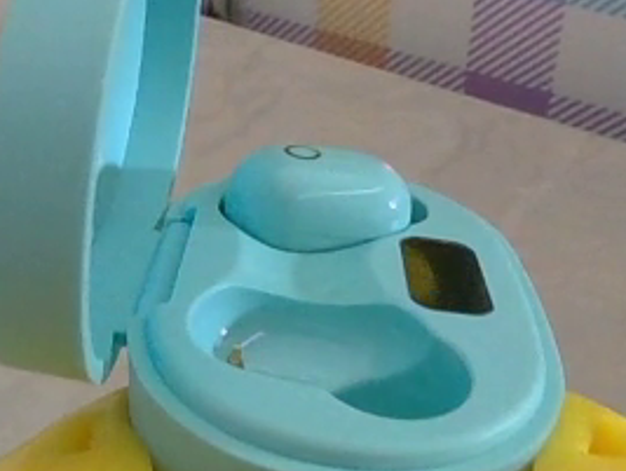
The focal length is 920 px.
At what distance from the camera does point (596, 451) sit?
8.0 cm

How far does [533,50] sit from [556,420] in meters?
0.800

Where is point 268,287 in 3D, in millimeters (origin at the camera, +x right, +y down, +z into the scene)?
(-4, 5, 90)

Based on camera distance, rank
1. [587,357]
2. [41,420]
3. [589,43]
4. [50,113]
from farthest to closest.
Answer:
[589,43] > [587,357] > [41,420] > [50,113]

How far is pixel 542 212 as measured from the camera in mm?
657

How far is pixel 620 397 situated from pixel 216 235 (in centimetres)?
45.7

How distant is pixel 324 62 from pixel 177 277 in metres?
0.785

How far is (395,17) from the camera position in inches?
35.51

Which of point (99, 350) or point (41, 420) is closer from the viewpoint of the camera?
point (99, 350)

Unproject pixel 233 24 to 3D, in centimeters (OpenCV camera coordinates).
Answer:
(-8.9, -23.5, 100.9)

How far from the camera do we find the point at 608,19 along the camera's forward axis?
779 mm

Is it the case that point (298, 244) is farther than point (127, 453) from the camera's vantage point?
Yes

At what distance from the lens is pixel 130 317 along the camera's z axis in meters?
0.083

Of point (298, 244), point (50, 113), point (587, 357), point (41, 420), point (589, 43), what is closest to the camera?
point (50, 113)

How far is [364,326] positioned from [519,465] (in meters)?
0.021

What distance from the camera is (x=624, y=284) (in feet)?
1.933

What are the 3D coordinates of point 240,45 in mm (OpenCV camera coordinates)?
(-70, -185, 882)

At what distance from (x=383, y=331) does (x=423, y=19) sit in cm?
83.3

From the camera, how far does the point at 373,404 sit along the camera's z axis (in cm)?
8.7

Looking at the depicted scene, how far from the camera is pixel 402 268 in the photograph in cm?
9.5

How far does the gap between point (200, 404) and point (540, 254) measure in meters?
0.567

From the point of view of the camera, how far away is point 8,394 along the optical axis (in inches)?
19.87

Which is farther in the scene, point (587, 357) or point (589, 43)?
point (589, 43)
